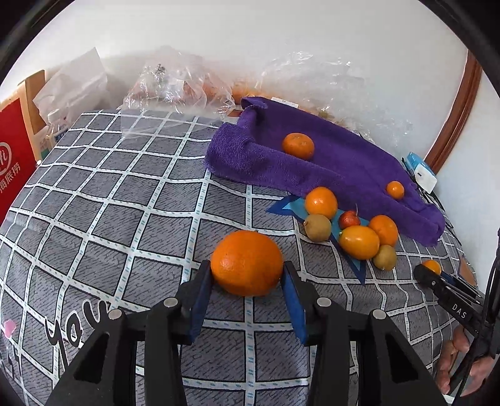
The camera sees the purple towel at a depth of 7 inches.
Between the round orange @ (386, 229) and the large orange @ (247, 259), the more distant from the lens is the round orange.
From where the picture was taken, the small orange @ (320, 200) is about 7 inches away.
